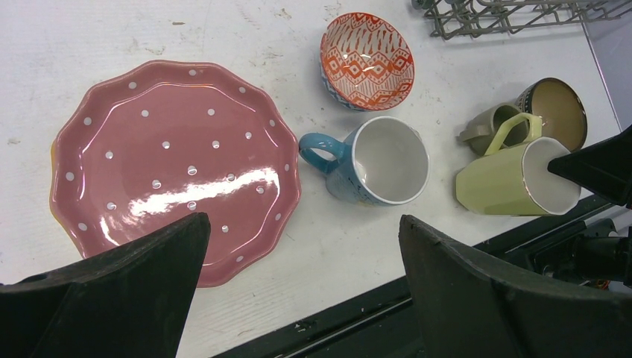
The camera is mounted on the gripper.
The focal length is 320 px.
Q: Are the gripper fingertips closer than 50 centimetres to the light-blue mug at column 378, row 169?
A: yes
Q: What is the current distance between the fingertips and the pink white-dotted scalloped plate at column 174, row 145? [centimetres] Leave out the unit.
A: 18.4
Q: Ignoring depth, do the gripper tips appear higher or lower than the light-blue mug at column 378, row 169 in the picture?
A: lower
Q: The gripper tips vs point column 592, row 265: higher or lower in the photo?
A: higher
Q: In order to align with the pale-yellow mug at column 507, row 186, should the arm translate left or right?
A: right
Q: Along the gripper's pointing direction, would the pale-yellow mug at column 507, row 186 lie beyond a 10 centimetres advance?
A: yes
